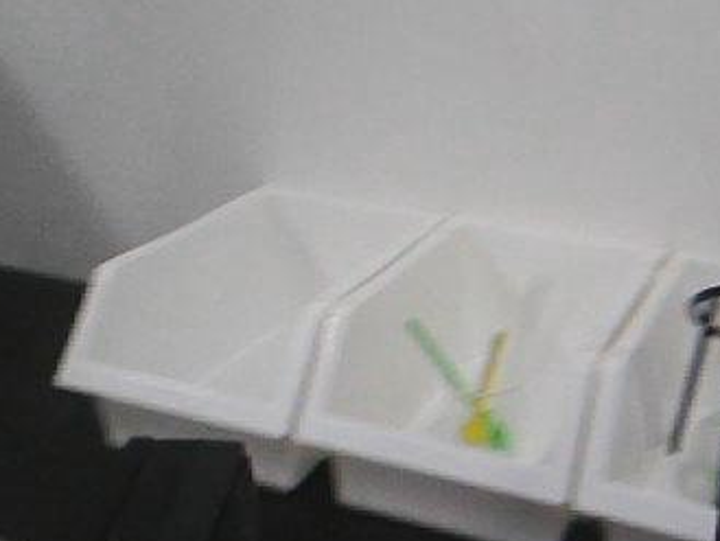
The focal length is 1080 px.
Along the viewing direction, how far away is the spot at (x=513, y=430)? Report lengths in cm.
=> 69 cm or so.
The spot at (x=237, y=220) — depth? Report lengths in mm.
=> It's about 791 mm away.
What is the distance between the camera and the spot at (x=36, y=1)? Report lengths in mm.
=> Around 876 mm.
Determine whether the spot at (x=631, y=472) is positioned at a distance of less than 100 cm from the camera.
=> yes
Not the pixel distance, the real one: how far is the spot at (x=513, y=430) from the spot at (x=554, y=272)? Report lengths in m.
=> It's about 0.12 m.
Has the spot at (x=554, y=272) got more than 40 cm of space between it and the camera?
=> yes
